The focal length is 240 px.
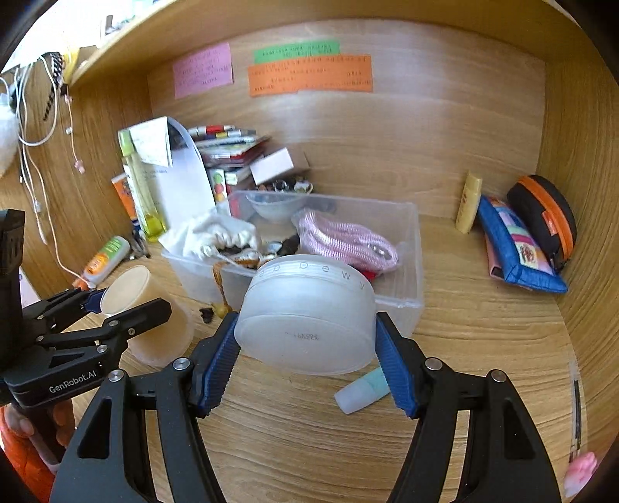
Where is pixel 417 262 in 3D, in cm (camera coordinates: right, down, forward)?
(9.2, 0.4, 18.1)

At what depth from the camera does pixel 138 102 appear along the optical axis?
0.341 m

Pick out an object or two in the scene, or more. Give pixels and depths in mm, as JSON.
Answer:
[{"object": "desk", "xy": [484, 348], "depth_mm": 182}]

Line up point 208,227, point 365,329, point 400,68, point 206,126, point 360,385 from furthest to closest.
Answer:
point 206,126 > point 400,68 > point 208,227 > point 360,385 > point 365,329

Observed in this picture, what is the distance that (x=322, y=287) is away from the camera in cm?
9.0

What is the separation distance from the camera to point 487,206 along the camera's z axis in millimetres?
287

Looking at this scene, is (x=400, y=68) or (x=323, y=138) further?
(x=323, y=138)

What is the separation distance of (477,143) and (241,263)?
395mm

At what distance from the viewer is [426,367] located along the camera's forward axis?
70 millimetres

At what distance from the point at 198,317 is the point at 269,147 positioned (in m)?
0.312

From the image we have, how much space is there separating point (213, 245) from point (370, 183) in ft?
0.959

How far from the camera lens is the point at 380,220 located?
289 mm

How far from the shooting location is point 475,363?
0.565ft

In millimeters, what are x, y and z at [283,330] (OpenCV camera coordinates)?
(-9, 29, 91)

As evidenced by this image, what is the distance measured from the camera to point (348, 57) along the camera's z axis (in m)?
0.265

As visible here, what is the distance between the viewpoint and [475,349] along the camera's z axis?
184 mm

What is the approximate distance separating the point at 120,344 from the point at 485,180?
0.504 meters

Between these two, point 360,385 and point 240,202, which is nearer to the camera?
point 360,385
